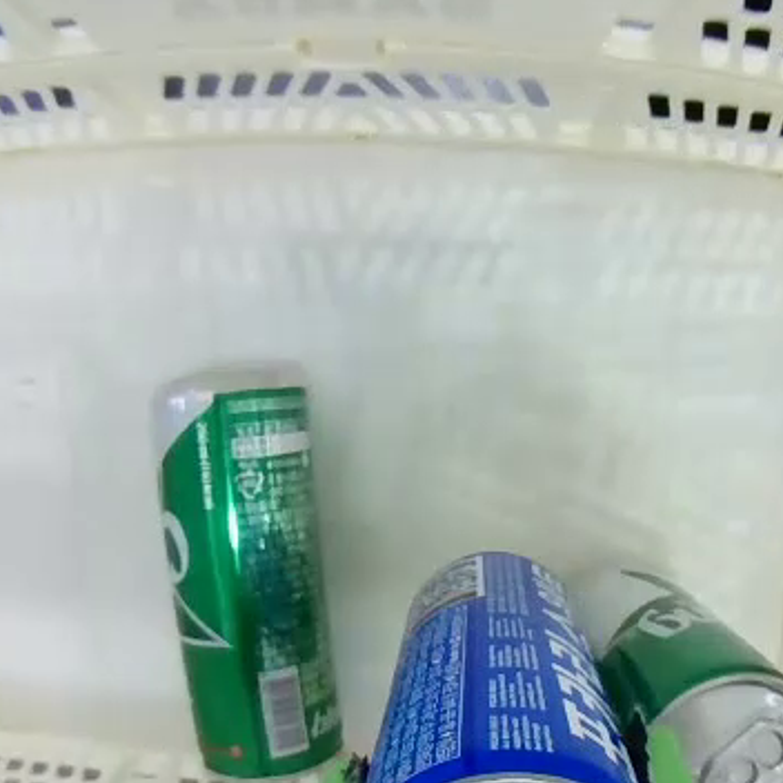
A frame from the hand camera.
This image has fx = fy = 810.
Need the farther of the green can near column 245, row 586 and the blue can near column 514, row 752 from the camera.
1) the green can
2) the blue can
1) the green can
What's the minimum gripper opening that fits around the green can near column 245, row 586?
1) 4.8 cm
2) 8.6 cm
1) 4.8 cm
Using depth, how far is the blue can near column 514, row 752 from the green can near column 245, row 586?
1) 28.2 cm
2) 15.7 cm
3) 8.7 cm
2) 15.7 cm
